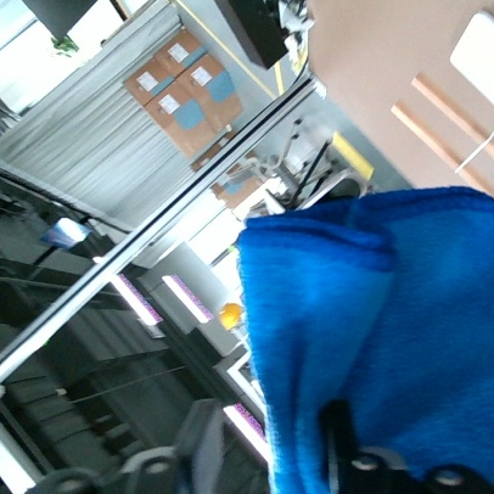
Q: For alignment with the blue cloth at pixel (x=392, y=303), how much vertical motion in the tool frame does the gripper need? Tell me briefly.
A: A correction of 0.041 m up.
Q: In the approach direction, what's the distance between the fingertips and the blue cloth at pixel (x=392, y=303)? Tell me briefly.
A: Approximately 0.009 m.
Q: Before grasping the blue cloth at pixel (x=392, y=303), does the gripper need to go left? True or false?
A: false
